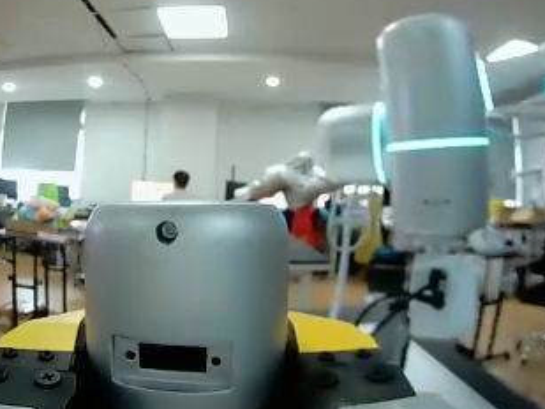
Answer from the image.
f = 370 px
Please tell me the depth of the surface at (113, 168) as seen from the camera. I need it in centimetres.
It's roughly 461.5 centimetres from the lens.
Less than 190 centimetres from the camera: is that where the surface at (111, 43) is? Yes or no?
no
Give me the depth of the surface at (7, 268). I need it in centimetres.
It's 351.8 centimetres away.
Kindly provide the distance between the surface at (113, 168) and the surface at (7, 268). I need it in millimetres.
About 1939 millimetres, straight-line.
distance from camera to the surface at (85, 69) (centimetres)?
Somewhere near 379.0 centimetres.
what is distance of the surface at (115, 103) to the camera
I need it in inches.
Roughly 182.8 inches.
